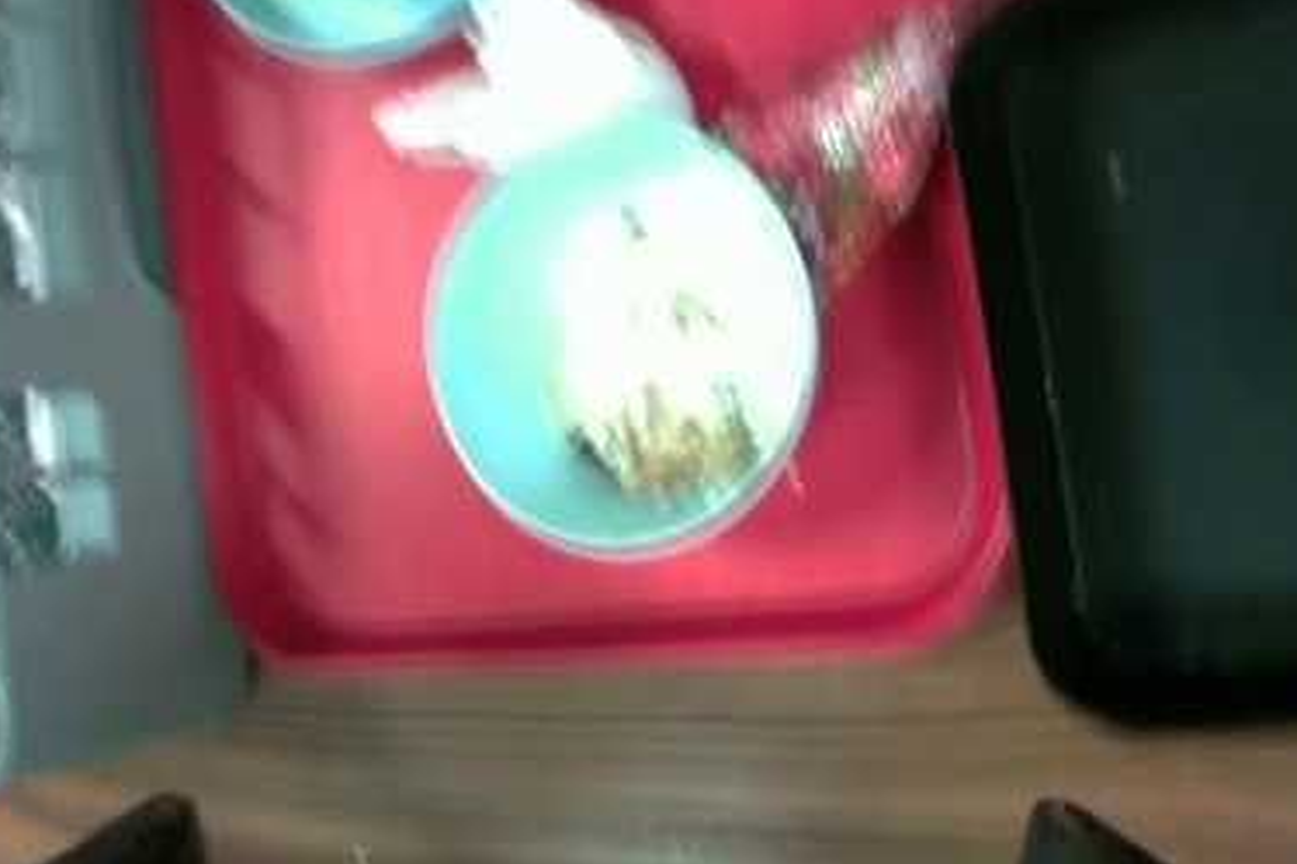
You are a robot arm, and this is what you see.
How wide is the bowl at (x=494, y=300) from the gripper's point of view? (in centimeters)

I'd estimate 11.6 cm.

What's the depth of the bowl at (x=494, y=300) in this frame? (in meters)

Looks like 0.352 m.

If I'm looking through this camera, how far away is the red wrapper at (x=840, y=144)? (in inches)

Roughly 12.3 in.

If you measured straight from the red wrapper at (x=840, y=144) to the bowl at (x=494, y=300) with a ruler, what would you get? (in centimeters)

approx 11.5 cm

